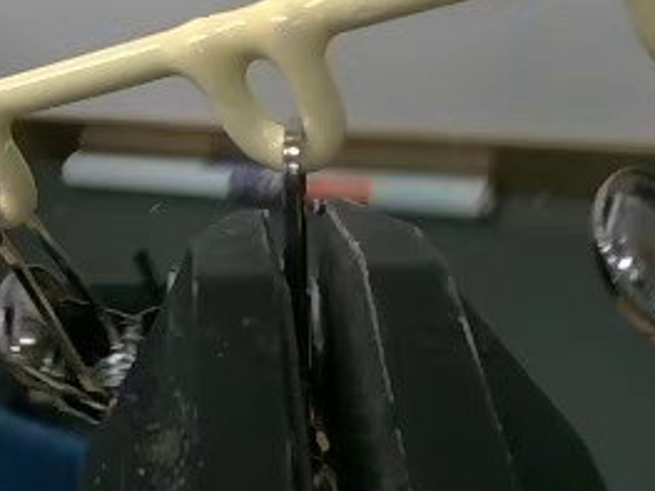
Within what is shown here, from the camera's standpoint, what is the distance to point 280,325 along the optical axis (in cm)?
7.6

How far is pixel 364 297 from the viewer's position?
0.263ft

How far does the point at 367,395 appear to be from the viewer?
0.073 meters

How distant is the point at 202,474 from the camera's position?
63 mm

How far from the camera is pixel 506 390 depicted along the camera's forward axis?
0.073m

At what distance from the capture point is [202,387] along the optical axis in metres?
0.069
